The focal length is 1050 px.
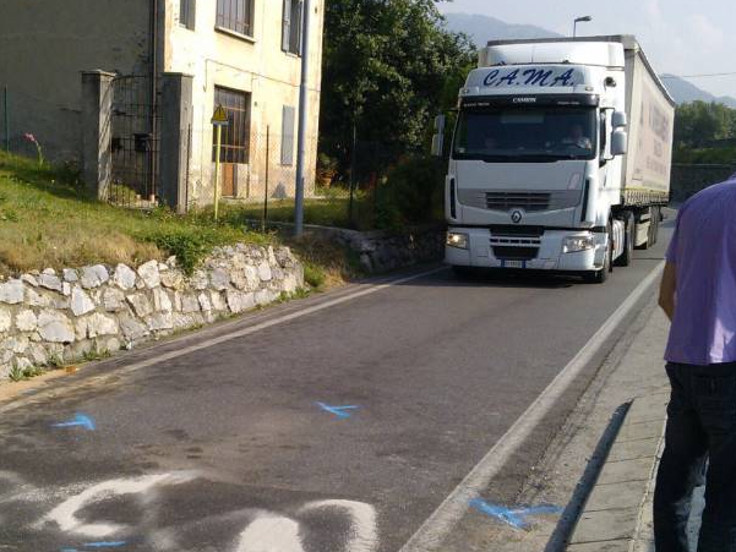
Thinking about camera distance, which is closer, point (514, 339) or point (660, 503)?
point (660, 503)

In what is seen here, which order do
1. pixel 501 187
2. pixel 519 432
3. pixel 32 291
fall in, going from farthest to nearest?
pixel 501 187
pixel 32 291
pixel 519 432

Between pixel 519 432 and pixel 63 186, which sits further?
pixel 63 186

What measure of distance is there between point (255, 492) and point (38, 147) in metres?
19.0

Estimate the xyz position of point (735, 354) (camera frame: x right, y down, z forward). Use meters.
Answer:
(1.38, 0.30, 4.05)

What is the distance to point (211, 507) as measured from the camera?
5917 millimetres

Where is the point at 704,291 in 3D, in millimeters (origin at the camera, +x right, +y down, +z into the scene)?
(1302, 66, 4170)

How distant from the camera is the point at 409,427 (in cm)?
791

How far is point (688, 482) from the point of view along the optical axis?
14.3 ft

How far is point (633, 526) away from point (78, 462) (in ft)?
11.5

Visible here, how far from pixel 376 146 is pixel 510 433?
59.4 ft

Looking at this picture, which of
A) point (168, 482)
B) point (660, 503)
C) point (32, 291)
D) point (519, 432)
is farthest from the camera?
point (32, 291)

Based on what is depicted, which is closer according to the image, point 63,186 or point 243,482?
point 243,482

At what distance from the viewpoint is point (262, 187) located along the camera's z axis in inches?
1141

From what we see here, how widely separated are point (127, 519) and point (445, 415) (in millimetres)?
3333

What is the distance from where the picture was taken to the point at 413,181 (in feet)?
76.9

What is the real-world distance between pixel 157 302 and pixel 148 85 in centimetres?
918

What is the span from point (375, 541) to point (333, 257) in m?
13.4

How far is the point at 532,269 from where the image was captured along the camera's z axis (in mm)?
18794

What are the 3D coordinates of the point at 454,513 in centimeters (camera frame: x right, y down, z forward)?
(50, 137, 602)

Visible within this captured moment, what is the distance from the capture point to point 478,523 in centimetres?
588

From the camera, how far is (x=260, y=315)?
46.0ft

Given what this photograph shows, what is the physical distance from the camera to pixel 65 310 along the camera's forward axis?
10.2 meters
